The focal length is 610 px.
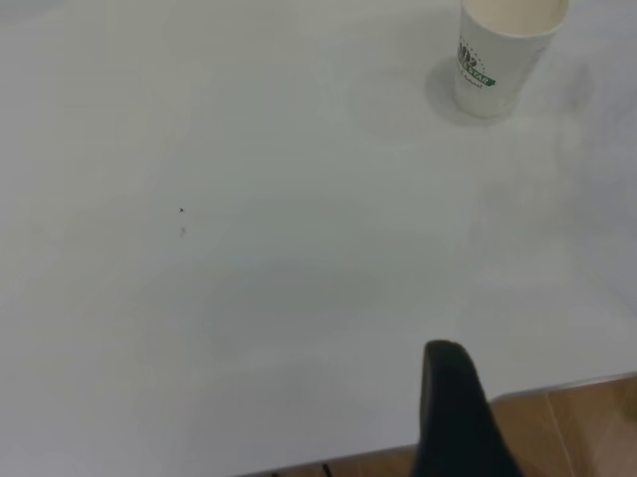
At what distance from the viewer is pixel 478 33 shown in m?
0.479

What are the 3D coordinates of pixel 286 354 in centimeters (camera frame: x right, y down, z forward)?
(-3.1, 8.6, 48.4)

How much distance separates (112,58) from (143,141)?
11.4 cm

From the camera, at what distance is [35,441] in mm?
455

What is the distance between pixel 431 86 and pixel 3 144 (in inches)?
16.23

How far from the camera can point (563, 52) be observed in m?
0.623

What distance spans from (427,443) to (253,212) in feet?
1.525

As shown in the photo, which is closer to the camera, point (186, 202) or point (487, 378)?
point (487, 378)

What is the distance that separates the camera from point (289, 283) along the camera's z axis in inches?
20.11

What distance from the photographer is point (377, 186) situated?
1.817 feet

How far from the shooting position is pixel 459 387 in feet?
0.340

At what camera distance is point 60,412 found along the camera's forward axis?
0.465 meters

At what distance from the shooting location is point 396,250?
1.718 ft

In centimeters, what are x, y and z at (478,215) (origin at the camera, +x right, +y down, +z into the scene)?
(13.5, -2.7, 53.9)

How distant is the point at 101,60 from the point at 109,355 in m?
0.315

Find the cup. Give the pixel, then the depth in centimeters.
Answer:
(507,56), 48.5 centimeters

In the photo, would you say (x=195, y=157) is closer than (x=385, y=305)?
No

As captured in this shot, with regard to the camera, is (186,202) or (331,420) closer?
(331,420)
